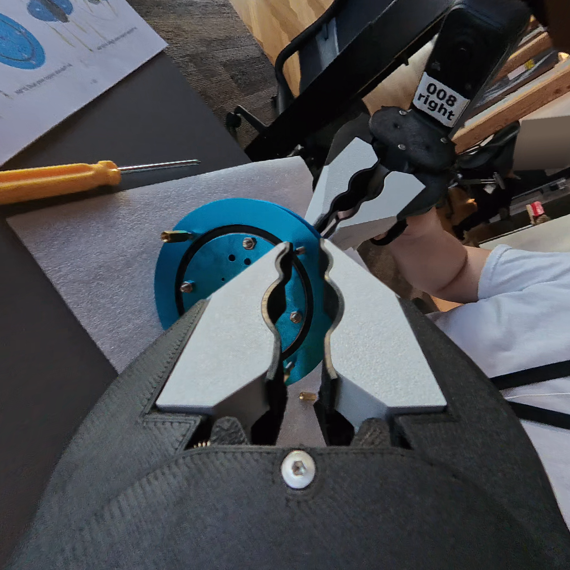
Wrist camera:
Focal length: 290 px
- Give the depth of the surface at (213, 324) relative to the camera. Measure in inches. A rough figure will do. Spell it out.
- three inches
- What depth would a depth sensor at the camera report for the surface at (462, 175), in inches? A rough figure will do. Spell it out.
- one hundred twenty inches
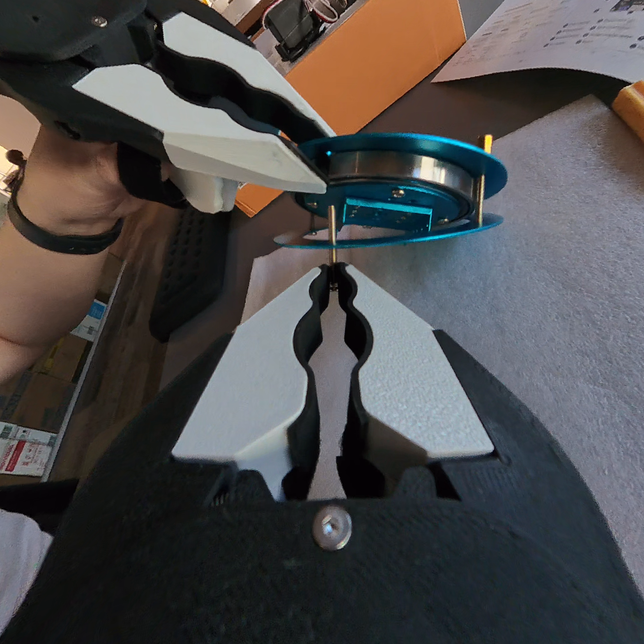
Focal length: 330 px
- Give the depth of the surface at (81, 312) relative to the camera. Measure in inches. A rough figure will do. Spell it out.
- thirteen inches
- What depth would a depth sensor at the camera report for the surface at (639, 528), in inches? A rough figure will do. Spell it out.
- four inches
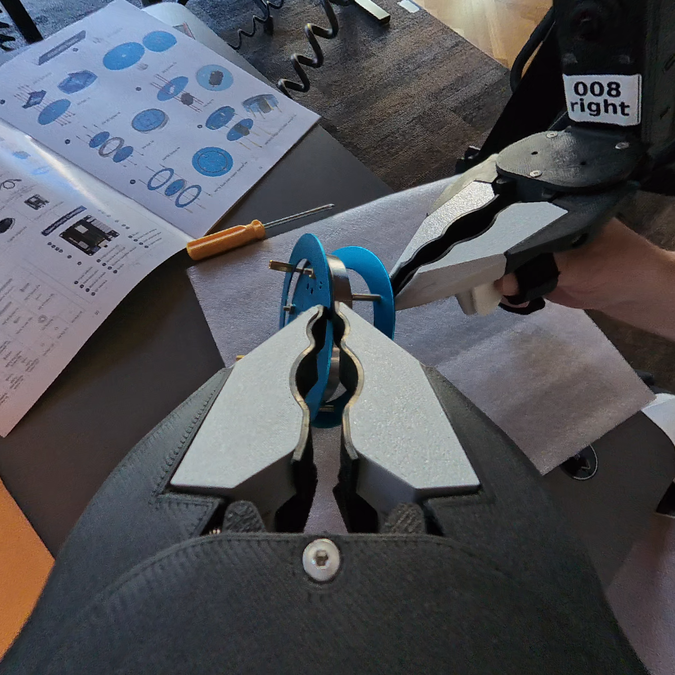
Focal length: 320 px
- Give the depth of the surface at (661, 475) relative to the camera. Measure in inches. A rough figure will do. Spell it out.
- ten inches
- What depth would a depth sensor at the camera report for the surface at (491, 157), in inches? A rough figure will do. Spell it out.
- nine inches
